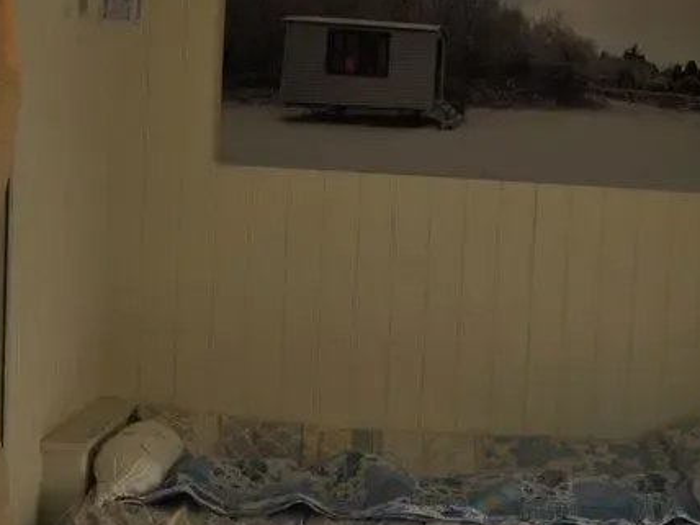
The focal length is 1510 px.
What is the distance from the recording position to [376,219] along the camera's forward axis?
16.0ft

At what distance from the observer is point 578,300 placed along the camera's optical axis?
4876mm

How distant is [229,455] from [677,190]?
1.67 metres

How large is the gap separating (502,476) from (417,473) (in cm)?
36

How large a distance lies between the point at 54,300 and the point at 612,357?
183cm

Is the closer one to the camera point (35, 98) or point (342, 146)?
point (35, 98)

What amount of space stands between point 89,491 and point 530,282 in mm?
1650

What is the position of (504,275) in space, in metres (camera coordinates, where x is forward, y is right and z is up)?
(4.87, 0.50, -0.04)

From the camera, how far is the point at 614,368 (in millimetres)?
4883

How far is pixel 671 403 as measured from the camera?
4886mm

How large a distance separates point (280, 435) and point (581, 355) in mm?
1020

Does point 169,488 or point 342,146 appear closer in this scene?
point 169,488

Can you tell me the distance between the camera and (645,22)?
15.9 ft

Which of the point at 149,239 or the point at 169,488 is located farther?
the point at 149,239

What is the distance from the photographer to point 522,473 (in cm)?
429

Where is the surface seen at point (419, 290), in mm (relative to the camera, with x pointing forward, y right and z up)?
(4880, 226, -90)

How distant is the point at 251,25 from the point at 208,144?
1.31ft

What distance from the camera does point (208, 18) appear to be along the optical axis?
4.88 metres

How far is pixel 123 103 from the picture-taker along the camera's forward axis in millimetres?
4800

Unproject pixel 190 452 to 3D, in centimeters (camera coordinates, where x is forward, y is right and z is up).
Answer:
(433, -45, -54)

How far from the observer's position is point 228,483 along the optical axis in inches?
158
